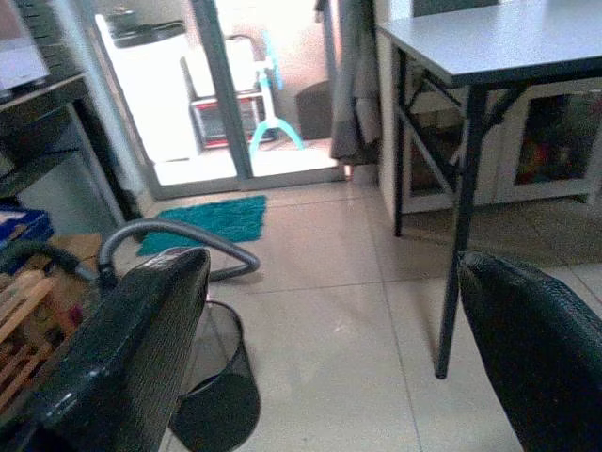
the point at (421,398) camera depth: 0.869 m
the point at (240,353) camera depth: 0.834 m
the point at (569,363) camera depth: 0.063 m
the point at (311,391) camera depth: 0.921 m
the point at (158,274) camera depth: 0.079 m
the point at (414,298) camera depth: 1.089 m
